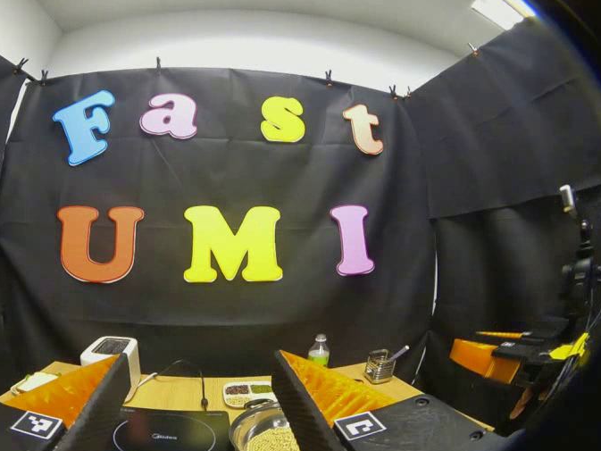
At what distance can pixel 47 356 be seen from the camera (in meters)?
0.58

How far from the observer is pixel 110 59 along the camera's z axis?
1.06 m

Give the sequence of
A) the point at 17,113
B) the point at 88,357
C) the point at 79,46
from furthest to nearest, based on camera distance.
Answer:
the point at 79,46 → the point at 17,113 → the point at 88,357

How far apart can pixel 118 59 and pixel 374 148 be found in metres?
1.42

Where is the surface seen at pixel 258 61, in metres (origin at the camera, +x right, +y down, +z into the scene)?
(-0.142, -0.964, 1.252)

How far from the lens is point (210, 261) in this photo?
35.16 inches

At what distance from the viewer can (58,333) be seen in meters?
0.62

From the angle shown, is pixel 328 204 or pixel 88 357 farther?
pixel 328 204

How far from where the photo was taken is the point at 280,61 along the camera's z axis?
1.28 meters

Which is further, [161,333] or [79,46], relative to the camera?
[79,46]

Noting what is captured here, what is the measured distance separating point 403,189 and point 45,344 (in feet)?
5.02

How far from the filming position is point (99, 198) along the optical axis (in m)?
0.77

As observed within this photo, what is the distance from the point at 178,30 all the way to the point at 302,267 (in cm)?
164.7

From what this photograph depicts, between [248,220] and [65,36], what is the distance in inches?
76.63

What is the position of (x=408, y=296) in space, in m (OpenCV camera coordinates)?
(0.443, 0.297, 1.043)

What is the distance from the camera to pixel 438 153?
1169 millimetres

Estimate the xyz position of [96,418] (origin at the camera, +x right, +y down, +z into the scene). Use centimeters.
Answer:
(-6.6, 8.3, 6.2)

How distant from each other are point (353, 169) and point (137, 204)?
84.1 cm

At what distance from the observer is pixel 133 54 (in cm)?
110.3

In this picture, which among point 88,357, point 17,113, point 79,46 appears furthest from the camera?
point 79,46

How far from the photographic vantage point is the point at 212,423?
1.383 ft

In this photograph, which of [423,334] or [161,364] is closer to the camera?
[161,364]

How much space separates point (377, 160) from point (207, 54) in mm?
1038
